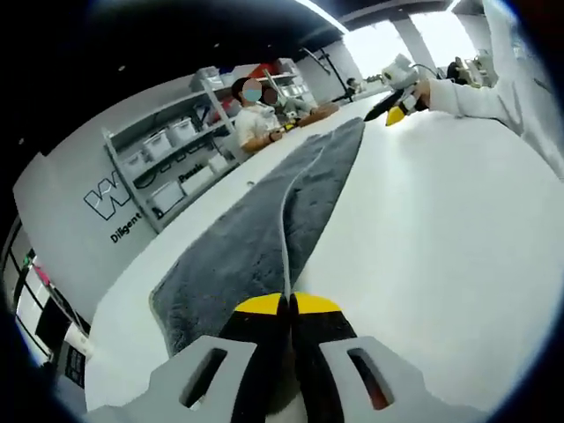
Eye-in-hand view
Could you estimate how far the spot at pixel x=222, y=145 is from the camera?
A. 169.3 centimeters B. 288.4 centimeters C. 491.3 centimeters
B

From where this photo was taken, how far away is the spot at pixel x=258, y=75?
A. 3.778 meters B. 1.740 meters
A

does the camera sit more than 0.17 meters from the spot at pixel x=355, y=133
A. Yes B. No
A

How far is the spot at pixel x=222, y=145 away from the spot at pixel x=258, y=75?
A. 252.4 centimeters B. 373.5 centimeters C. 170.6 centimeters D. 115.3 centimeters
A

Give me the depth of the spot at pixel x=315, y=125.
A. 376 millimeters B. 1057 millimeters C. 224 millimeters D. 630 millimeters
B

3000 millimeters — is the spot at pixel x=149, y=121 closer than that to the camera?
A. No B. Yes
B

